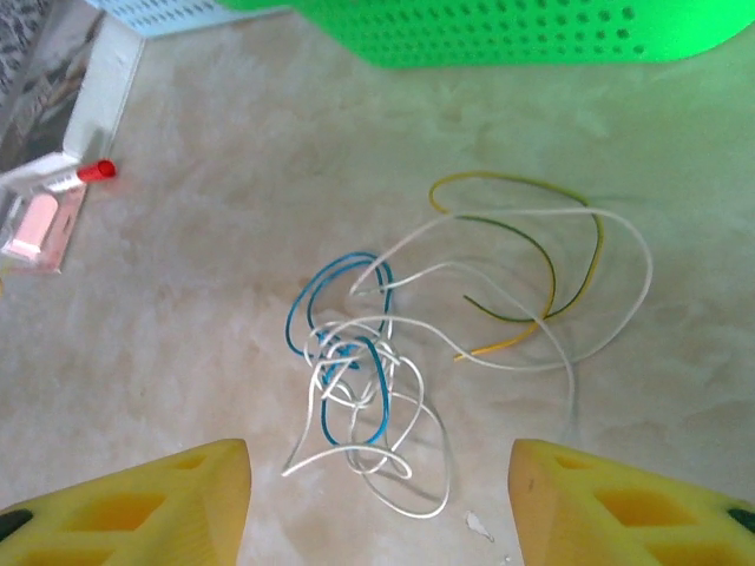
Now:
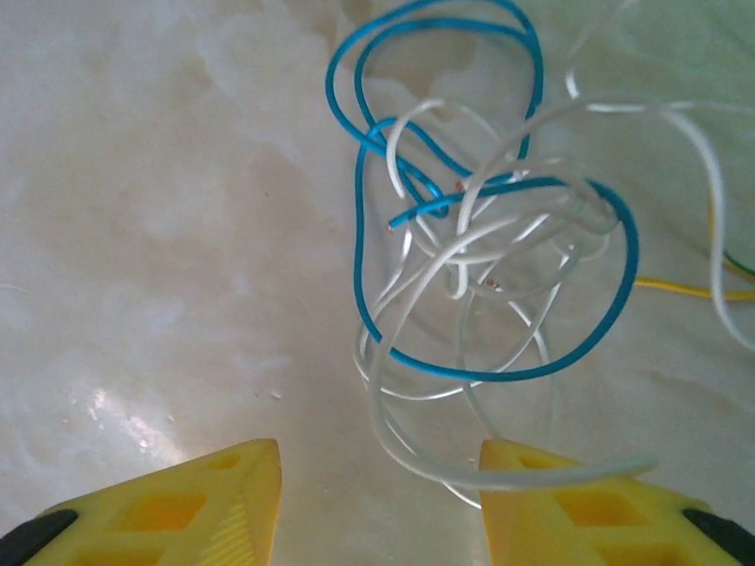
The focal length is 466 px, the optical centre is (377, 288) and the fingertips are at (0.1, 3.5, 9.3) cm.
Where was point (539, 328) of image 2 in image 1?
[423, 402]
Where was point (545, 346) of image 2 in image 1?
[431, 411]
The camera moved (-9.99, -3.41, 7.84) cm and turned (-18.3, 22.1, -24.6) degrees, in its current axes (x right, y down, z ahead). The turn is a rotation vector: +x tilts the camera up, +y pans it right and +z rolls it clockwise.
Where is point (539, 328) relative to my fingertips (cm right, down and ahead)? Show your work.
Match in image 1: (423, 402)
Lens distortion: small
Without the rotation = (423, 402) rotated by (18.3, -22.1, 24.6) degrees = (223, 225)
Disparity in x = 223 - 539 = -316 px
Pixels from centre = 223 - 377 = -154 px
Depth = (focal length * move right - pixels from centre * move ahead) / disparity = (466 * (-9.99) - (-154) * 7.84) / (-316) = (-4655.34 - (-1207.36)) / (-316) = -3447.98 / (-316) = 10.9 cm
Right of the camera = (x - centre x) * depth / focal length = (539 - 377) * 10.9 / 466 = 3.8 cm
Down from the camera = (y - centre y) * depth / focal length = (328 - 288) * 10.9 / 466 = 0.9 cm
From the fingertips = (right, down, depth) - fingertips = (3.8, 0.9, 10.9) - (0.1, 3.5, 9.3) = (3.7, -2.6, 1.6) cm
Would closing now pinch that exact spot? no
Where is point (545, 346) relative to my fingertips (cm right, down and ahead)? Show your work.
Match in image 1: (431, 411)
Lens distortion: small
Without the rotation = (431, 411) rotated by (18.3, -22.1, 24.6) degrees = (228, 236)
Disparity in x = 228 - 545 = -317 px
Pixels from centre = 228 - 377 = -149 px
Depth = (focal length * move right - pixels from centre * move ahead) / disparity = (466 * (-9.99) - (-149) * 7.84) / (-317) = (-4655.34 - (-1168.16)) / (-317) = -3487.18 / (-317) = 11.0 cm
Right of the camera = (x - centre x) * depth / focal length = (545 - 377) * 11.0 / 466 = 4.0 cm
Down from the camera = (y - centre y) * depth / focal length = (346 - 288) * 11.0 / 466 = 1.4 cm
From the fingertips = (right, down, depth) - fingertips = (4.0, 1.4, 11.0) - (0.1, 3.5, 9.3) = (3.9, -2.1, 1.7) cm
Would closing now pinch that exact spot? no
